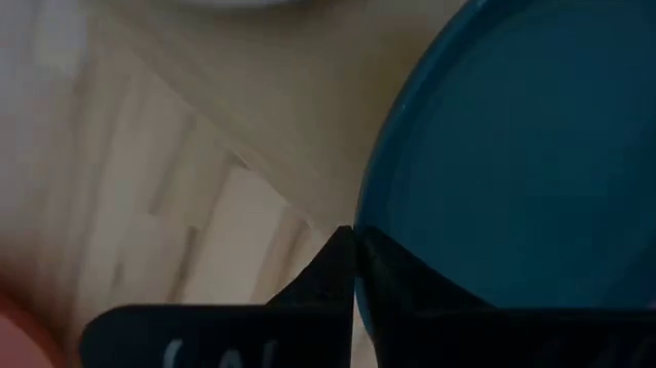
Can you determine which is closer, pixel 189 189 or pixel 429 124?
pixel 429 124

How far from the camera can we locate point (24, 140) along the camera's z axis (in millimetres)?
187

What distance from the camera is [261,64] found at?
157 mm

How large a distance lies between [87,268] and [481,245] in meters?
0.232

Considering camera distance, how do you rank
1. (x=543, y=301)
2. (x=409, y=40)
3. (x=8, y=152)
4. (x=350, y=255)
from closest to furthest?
(x=350, y=255), (x=543, y=301), (x=409, y=40), (x=8, y=152)

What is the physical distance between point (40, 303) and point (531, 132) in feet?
0.965

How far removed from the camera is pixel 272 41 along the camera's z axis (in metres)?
0.155

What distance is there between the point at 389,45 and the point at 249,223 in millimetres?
135

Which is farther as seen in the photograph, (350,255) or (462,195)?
(462,195)

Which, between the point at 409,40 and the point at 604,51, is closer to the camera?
the point at 604,51

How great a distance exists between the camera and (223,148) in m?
0.202

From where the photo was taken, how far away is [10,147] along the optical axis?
0.614 ft

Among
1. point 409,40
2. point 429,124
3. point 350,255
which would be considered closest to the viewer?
point 350,255

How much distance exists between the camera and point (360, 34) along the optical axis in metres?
0.159

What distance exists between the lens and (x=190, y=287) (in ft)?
0.739

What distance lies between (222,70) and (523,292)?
0.163 metres

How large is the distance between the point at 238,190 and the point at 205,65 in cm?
8.1

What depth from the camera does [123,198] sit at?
0.203m

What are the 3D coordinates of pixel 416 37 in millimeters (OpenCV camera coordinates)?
(43, -72, 162)

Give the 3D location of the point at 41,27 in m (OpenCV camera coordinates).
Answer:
(-0.150, -0.082, 0.175)

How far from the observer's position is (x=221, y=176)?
20.7 centimetres

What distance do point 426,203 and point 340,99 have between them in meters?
0.076

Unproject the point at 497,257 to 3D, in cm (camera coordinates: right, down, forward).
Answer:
(6.5, 2.9, 12.7)
